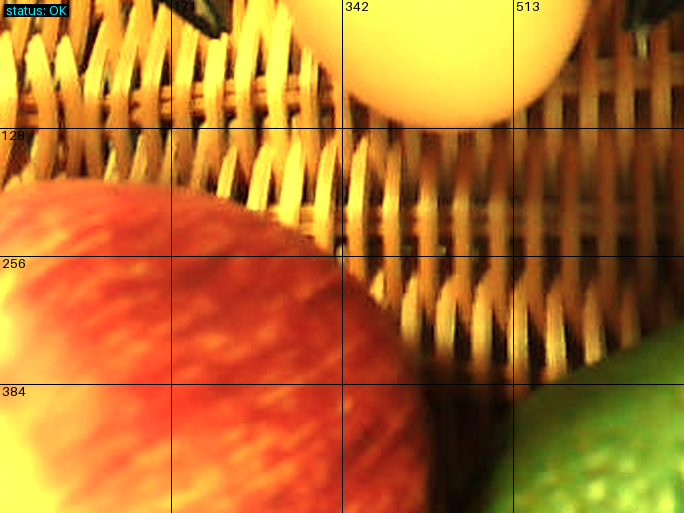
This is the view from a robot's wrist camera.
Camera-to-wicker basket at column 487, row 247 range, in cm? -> 13.6 centimetres
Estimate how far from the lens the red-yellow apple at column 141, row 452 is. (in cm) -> 7.2 centimetres
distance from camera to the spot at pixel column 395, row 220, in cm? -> 13.6 centimetres
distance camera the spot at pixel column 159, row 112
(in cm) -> 14.9 centimetres
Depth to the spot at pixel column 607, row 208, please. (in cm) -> 12.9 centimetres
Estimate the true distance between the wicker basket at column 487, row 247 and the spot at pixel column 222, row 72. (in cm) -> 5.0 centimetres
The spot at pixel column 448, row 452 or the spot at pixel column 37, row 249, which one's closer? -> the spot at pixel column 37, row 249
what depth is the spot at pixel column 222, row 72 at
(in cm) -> 14.7 centimetres
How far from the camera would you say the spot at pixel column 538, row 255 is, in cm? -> 13.1 centimetres
